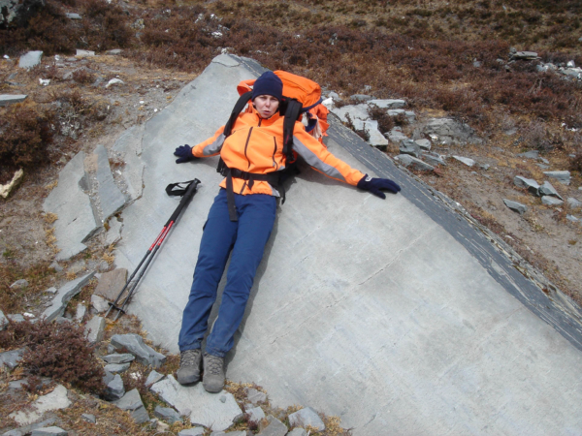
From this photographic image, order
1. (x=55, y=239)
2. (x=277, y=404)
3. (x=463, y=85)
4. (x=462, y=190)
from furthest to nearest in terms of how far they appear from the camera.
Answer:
(x=463, y=85)
(x=462, y=190)
(x=55, y=239)
(x=277, y=404)

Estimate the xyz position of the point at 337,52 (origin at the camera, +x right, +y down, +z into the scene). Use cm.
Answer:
(143, -513, 1250)

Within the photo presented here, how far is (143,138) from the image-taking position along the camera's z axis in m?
6.18

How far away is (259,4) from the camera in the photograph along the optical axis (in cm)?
2123

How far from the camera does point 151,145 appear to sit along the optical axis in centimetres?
605

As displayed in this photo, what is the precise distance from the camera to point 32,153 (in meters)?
5.82

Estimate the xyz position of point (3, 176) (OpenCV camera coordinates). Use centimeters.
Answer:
(-402, -58, 563)

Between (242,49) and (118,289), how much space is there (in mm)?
9625

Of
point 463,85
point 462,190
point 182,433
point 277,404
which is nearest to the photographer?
point 182,433

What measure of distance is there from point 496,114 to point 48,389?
9583 mm

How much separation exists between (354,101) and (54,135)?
5948mm

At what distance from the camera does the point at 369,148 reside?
5.95 m

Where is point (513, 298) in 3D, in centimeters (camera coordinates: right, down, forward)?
(207, 75, 374)

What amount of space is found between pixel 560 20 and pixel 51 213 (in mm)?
22721

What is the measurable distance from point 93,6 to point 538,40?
18.1 metres

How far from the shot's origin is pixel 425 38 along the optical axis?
18.2 meters

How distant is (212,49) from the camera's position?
1162cm

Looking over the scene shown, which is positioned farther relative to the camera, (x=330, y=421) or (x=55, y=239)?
(x=55, y=239)

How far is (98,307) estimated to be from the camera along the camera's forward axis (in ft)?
14.0

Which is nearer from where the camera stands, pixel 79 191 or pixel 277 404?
pixel 277 404

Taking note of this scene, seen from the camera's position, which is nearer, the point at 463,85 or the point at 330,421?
the point at 330,421

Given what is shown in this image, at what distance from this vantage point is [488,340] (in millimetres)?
3592

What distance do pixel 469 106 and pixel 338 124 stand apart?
419 centimetres
